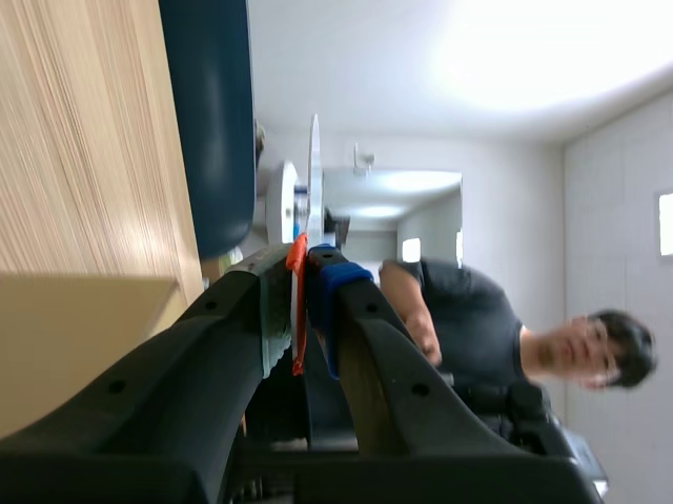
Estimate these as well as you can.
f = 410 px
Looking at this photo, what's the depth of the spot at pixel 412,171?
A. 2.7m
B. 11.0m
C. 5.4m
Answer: A
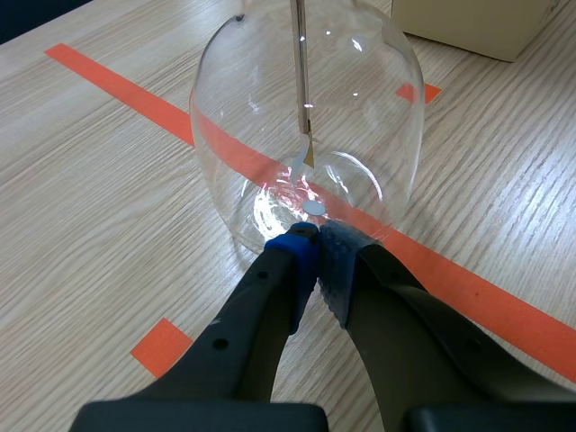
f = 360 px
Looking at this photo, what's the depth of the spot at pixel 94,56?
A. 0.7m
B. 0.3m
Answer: B
